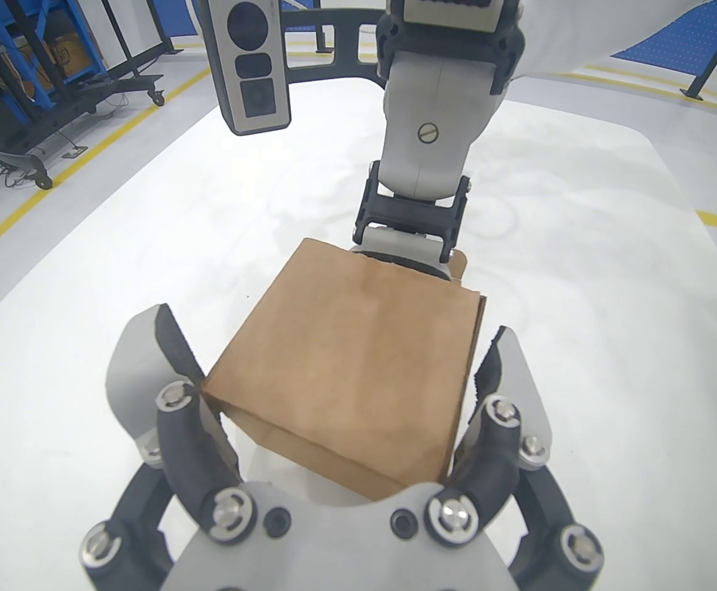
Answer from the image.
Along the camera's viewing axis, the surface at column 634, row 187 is 33 cm out.
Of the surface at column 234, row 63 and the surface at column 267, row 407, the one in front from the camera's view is the surface at column 267, row 407.
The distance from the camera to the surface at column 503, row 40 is 9 cm.
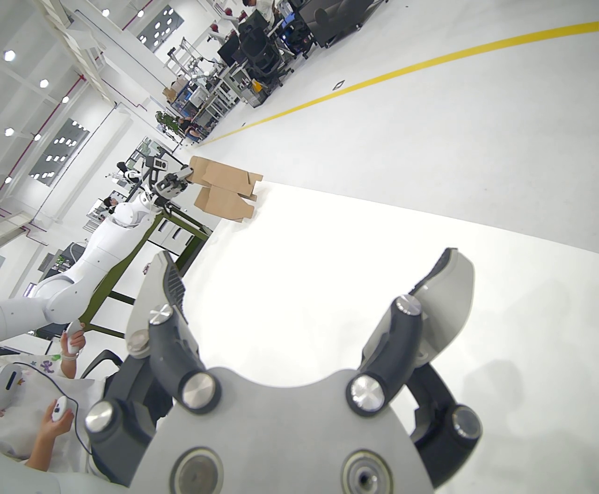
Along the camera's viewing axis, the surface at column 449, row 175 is 101 cm out.
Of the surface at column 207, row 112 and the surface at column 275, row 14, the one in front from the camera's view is the surface at column 275, row 14.
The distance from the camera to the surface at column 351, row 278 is 34 cm.
